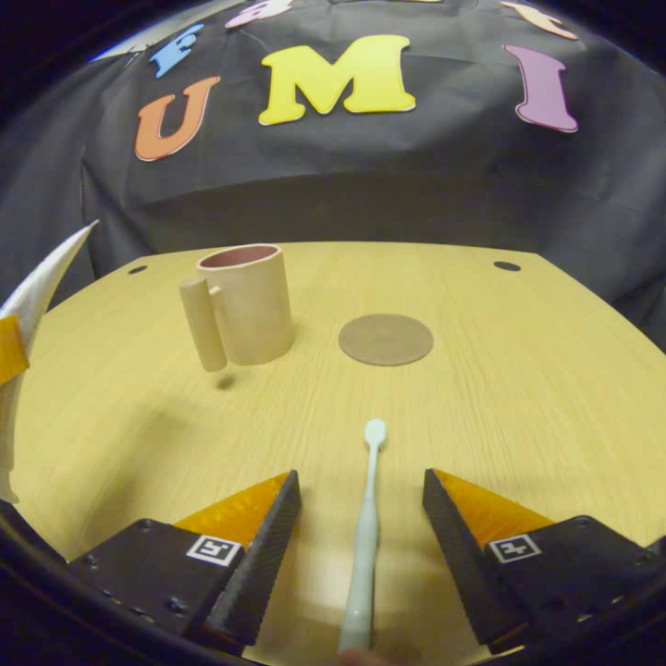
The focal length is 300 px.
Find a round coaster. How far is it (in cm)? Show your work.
Location: (383, 339)
Opposite edges: (339, 339), (432, 339)
Apparent size = 432 - 339 = 93 px
Actual size ≈ 9.5 cm
Distance = focal length · actual size / apparent size = 300 · 9.5 / 93 = 30.6 cm
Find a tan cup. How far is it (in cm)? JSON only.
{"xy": [235, 297], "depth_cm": 22.7}
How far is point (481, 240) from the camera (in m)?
0.60
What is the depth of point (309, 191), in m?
0.58
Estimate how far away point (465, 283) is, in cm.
43.0
